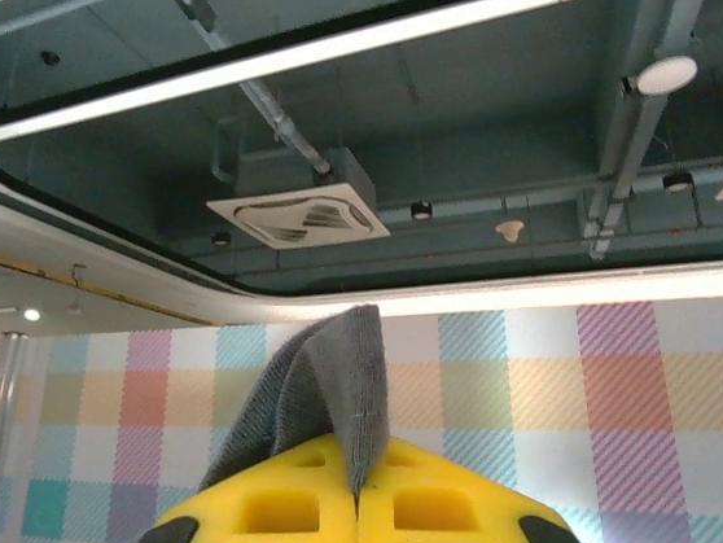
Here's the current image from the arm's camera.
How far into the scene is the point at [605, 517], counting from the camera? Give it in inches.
~22.9in.
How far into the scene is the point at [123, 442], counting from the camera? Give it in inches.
~31.5in.
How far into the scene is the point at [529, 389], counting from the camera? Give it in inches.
~25.2in.
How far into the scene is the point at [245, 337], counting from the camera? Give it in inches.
~30.8in.
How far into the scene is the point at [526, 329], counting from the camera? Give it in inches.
~26.0in.
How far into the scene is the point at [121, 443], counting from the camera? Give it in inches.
~31.5in.
